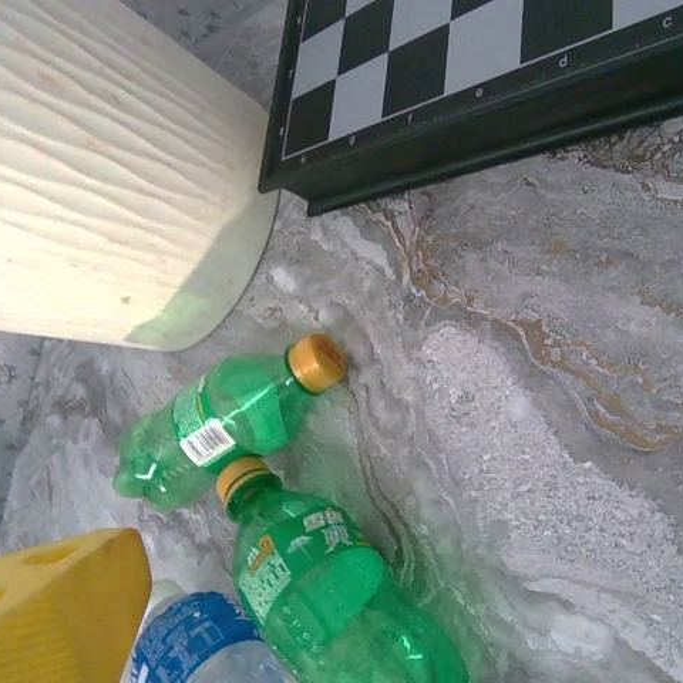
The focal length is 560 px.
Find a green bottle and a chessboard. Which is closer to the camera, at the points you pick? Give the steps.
Green bottle: pixel (322, 596), depth ≈ 22.6 cm
Chessboard: pixel (376, 71), depth ≈ 29.4 cm
Comparison: 22.6 < 29.4
Closer: green bottle
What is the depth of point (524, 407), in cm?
24.6
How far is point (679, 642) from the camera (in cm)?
19.0
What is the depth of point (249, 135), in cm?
38.6
